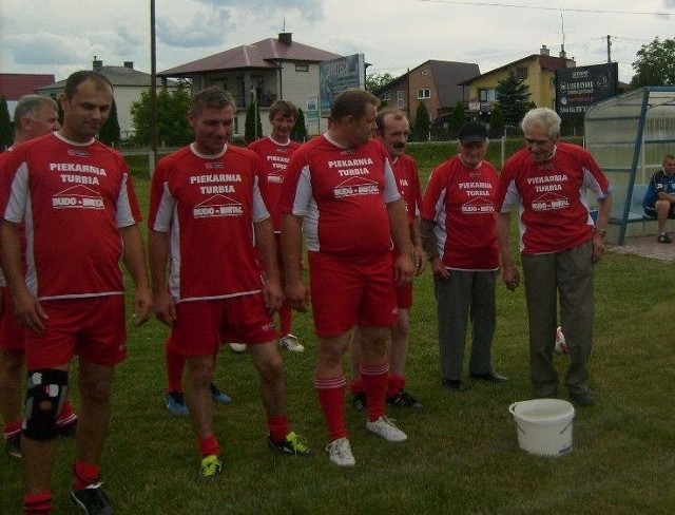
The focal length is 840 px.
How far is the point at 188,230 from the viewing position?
15.0ft

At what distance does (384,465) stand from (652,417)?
1940 millimetres

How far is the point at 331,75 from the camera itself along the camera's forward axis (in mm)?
36406

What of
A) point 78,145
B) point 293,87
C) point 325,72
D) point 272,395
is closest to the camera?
point 78,145

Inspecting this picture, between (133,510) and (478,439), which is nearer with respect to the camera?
(133,510)

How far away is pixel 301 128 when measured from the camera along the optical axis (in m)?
49.3

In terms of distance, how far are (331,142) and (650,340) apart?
164 inches

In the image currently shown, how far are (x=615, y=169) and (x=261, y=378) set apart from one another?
11.7m

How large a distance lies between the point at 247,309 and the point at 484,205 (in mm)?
2489

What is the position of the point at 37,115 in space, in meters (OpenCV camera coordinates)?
(-1.78, -0.84, 5.00)

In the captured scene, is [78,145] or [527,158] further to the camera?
[527,158]

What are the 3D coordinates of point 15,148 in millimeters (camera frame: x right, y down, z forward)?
(-1641, -556, 4297)

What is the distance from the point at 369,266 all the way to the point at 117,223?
147cm

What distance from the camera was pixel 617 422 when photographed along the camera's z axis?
18.0ft

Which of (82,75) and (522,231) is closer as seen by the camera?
(82,75)

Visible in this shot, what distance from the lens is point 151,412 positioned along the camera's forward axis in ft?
19.8

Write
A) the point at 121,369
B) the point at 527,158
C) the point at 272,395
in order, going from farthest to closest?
the point at 121,369 > the point at 527,158 > the point at 272,395

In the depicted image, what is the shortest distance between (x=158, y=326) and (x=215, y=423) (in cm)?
352

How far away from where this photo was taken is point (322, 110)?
3612 cm

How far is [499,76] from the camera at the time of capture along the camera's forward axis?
7850 cm

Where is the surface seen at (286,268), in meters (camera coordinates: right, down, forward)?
(-0.30, 0.07, 4.97)

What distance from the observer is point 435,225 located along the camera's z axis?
21.6 feet

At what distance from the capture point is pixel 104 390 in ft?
14.1
